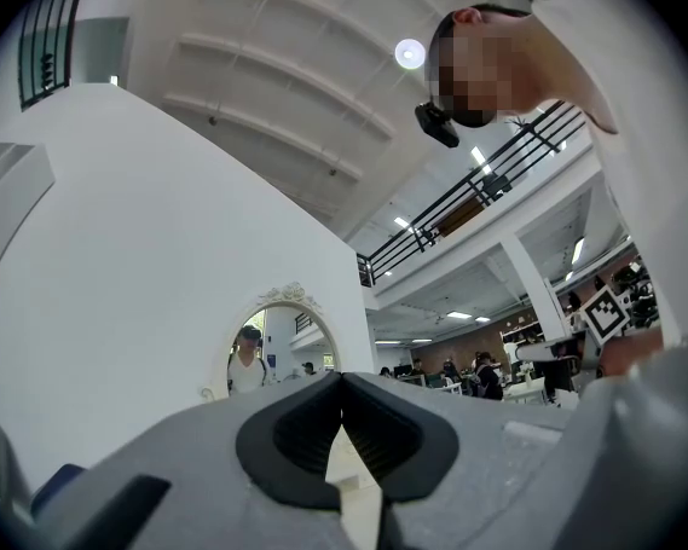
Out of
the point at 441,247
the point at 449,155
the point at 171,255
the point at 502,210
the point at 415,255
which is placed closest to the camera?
the point at 171,255

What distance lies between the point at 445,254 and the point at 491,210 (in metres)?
0.91

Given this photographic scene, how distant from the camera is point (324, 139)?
13.557ft

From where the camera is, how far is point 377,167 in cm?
466.9

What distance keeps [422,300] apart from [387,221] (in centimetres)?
279.6

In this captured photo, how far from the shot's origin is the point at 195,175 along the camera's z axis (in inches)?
31.05

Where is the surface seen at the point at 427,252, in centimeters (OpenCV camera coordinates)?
(137.9, -38.8, 286.5)

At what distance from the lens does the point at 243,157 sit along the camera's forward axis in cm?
396.0

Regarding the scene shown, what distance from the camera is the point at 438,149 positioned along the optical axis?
346.9 cm

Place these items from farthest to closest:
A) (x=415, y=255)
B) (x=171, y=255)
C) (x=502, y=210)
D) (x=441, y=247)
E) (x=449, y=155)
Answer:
(x=449, y=155) > (x=415, y=255) > (x=441, y=247) > (x=502, y=210) > (x=171, y=255)

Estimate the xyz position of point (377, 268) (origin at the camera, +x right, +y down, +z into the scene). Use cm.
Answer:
(77.4, -14.2, 412.5)

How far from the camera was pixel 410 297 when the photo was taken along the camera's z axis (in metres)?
3.27

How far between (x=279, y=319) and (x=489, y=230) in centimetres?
268.8

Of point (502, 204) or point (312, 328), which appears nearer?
point (312, 328)

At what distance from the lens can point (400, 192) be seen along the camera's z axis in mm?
4830

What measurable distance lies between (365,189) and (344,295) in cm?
479.9

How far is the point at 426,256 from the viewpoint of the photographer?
2866 mm

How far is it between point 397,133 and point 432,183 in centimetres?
165.8

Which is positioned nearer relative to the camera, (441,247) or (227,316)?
(227,316)

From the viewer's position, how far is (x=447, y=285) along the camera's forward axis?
3.60 m

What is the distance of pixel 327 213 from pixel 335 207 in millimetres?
356

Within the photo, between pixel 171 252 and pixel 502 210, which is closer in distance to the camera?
pixel 171 252

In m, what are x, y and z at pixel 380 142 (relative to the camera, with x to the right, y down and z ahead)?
(0.980, -3.578, 4.269)
